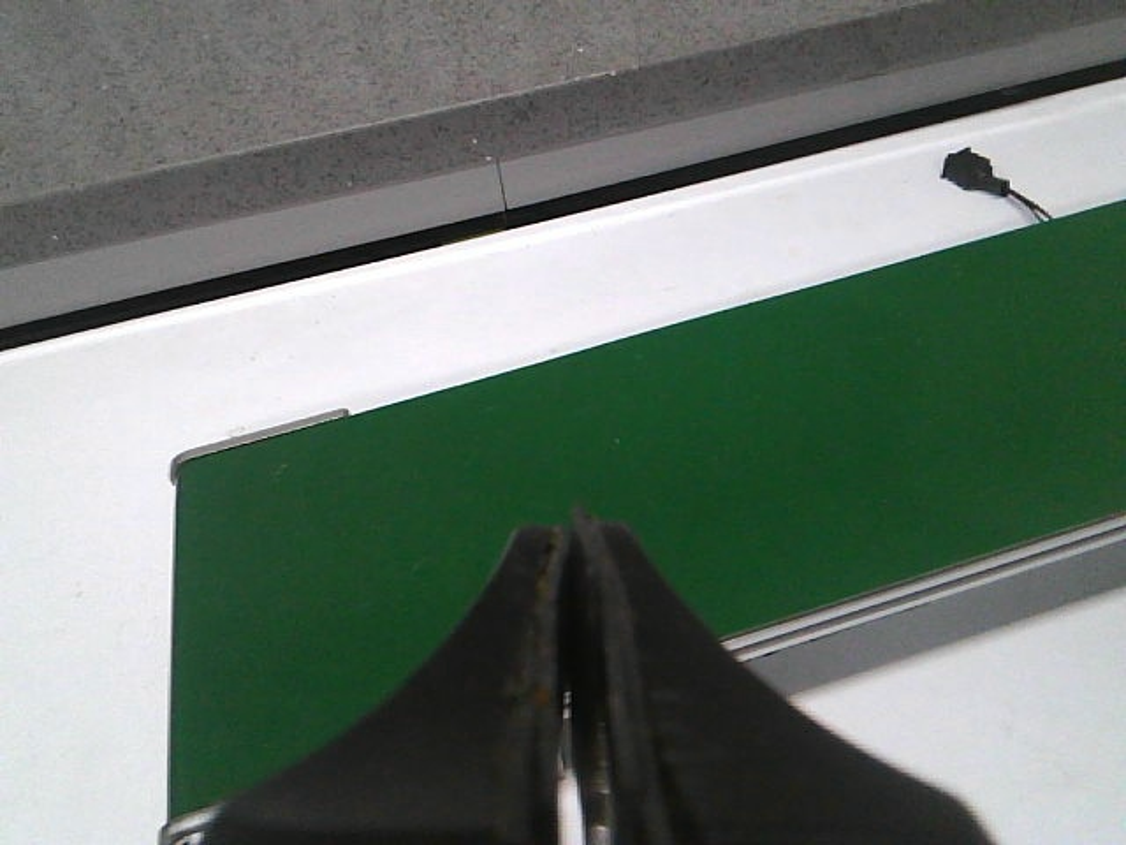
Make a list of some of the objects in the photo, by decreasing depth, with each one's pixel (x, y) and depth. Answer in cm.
black cable connector: [968, 169], 54.1 cm
green board: [806, 449], 34.8 cm

